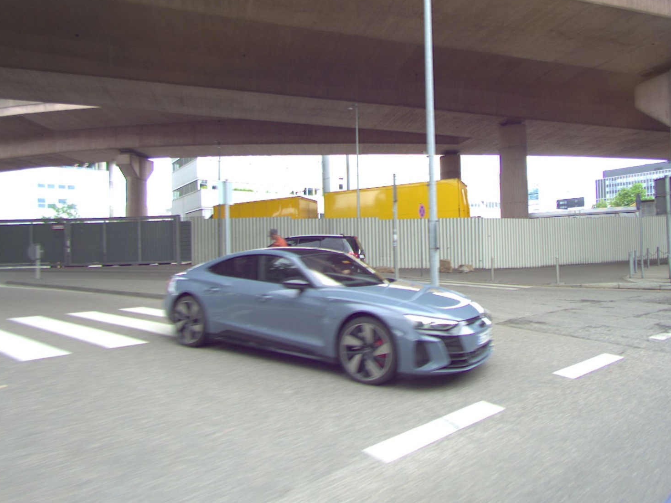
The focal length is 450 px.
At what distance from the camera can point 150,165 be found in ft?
143

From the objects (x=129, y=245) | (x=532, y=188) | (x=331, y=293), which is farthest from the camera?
(x=532, y=188)

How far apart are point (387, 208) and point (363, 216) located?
9.14 feet

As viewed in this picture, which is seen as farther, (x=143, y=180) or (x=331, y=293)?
(x=143, y=180)

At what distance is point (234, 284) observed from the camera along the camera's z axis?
19.6 ft

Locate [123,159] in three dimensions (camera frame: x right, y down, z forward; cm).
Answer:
(-1889, -789, 4062)

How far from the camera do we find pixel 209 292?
6.23 m

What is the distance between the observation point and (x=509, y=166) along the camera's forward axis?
1269 inches

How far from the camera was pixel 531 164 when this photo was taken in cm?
3234

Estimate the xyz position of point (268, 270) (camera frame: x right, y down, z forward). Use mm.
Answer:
(-876, 240, 5966)

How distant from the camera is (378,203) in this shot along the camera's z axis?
25387 mm

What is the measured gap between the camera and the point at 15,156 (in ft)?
144

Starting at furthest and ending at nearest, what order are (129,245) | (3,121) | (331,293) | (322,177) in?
(322,177)
(3,121)
(129,245)
(331,293)

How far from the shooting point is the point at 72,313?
9139 mm

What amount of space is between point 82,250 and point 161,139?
1864 cm

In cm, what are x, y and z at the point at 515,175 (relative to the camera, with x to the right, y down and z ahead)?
(1289, -528, 3204)

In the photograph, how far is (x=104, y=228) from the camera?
79.0ft

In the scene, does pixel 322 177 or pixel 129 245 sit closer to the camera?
pixel 129 245

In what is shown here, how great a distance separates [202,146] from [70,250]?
18700 millimetres

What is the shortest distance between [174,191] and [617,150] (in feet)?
192

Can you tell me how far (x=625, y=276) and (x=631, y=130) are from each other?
25.8m

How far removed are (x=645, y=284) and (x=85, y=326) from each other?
1559 centimetres
